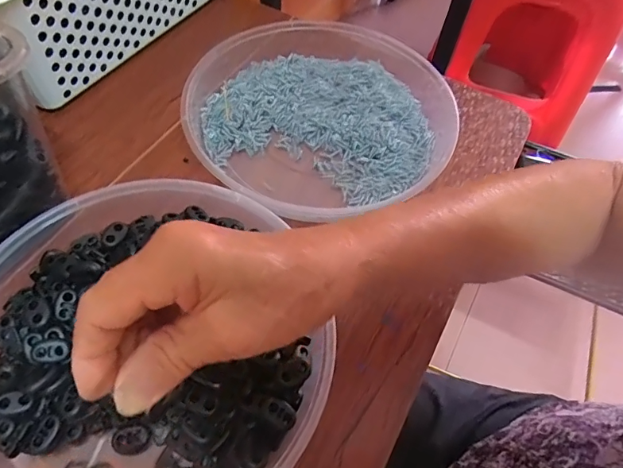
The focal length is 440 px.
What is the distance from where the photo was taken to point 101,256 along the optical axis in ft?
0.971

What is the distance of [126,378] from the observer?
0.595ft

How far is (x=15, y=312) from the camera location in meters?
0.282

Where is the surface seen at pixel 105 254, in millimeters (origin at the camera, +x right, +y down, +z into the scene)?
(-139, 14, 298)

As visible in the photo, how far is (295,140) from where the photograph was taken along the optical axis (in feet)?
1.323

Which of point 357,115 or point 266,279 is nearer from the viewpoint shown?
point 266,279

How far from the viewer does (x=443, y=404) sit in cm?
40.0

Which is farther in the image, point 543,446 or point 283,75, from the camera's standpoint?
point 283,75

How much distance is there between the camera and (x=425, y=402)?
1.304ft

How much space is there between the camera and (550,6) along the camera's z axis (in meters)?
0.845

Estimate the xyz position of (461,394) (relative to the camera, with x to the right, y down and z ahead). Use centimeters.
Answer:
(13.7, 14.7, 40.9)

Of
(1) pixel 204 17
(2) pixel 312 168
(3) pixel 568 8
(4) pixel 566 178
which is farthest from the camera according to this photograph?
(3) pixel 568 8

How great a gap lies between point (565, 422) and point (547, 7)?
0.830 m

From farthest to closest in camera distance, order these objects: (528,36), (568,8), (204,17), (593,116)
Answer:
1. (593,116)
2. (528,36)
3. (568,8)
4. (204,17)

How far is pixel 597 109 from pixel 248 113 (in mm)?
1590

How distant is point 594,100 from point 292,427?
5.516 ft

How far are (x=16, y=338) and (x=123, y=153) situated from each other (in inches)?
6.87

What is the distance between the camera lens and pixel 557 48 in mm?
1042

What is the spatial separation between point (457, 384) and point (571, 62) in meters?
0.919

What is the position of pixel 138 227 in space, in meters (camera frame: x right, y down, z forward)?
(-0.122, -0.005, 0.312)

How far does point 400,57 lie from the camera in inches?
17.61

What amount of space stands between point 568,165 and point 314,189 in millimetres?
187

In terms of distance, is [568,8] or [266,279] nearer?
[266,279]
